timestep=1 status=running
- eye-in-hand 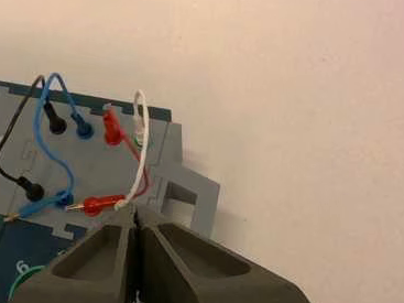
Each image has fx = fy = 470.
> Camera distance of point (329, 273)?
I'd say 0.400 meters.
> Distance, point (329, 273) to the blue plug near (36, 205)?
I'd say 0.238 meters.
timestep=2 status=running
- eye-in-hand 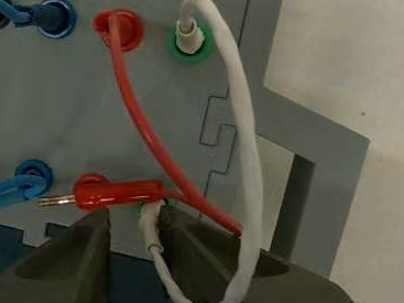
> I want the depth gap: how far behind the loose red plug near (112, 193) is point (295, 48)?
My estimate is 0.086 meters.
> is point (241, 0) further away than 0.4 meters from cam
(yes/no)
No.
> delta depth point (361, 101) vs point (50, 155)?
Point (361, 101) is farther by 0.085 meters.
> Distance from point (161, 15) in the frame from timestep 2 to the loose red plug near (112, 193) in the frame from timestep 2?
approx 0.060 meters
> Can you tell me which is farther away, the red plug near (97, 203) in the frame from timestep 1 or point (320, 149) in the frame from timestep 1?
Point (320, 149) in the frame from timestep 1 is the farther one.
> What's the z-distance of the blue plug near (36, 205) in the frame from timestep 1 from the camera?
I'd say 0.312 meters.
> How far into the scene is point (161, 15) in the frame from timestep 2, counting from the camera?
0.150 meters, roughly.
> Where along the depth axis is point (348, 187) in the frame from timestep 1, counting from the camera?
The depth is 0.428 meters.
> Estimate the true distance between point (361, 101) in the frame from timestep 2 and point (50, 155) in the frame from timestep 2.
Close to 0.156 meters.
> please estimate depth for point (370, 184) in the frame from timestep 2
Estimated at 0.252 meters.
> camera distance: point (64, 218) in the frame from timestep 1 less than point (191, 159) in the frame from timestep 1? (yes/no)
Yes.
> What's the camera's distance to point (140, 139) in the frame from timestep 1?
About 0.343 meters.
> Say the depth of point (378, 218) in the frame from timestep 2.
Looks like 0.256 meters.
